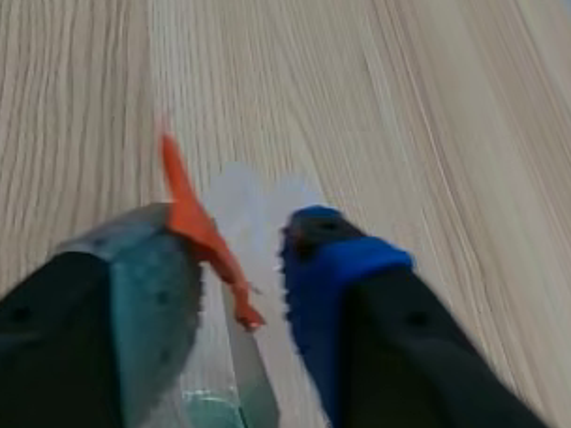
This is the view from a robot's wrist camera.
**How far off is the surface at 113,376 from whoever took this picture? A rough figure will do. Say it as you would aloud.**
eleven centimetres

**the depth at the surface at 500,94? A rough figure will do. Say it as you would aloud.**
fifty-one centimetres

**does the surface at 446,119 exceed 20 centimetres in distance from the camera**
yep

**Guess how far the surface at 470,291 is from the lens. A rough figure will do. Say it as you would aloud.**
thirty-eight centimetres

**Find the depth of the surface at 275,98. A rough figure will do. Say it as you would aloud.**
forty centimetres

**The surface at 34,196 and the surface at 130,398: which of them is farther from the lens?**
the surface at 34,196

